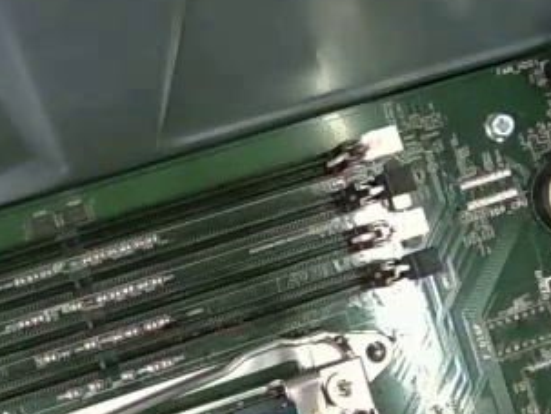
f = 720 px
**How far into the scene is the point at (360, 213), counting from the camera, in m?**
0.185 m

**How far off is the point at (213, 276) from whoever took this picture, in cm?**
17.9 cm

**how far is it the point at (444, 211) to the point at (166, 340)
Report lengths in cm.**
8.1 cm

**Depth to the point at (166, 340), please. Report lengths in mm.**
175 mm

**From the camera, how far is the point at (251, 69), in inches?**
5.4 in

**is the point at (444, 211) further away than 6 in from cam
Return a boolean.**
true

